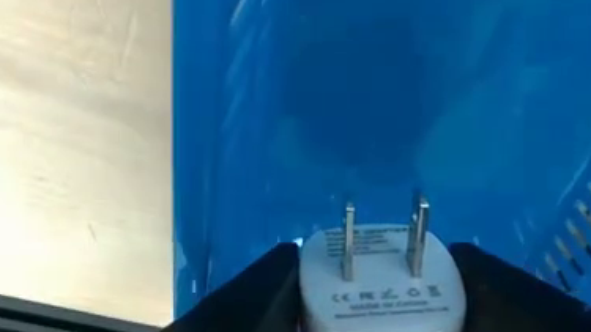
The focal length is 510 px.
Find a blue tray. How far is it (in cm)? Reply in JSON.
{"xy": [533, 52], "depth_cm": 12.3}
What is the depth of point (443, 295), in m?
0.088
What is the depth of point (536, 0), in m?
0.114
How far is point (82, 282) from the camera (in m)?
0.171
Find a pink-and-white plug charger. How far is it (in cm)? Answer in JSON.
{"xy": [382, 291], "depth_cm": 8.8}
